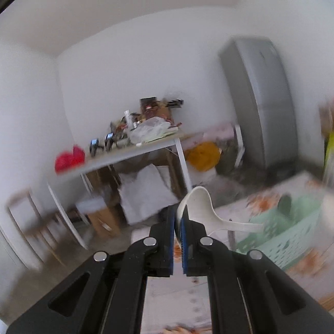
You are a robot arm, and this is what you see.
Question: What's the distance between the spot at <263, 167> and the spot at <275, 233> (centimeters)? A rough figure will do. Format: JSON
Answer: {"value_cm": 169}

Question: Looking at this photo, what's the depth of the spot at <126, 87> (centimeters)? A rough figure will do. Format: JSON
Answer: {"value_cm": 193}

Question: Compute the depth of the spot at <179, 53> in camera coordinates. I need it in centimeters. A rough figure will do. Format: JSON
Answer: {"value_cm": 177}

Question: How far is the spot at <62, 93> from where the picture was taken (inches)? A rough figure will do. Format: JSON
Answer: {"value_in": 78}

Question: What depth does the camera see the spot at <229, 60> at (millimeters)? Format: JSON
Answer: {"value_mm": 1506}

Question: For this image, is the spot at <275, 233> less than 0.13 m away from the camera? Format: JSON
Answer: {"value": false}

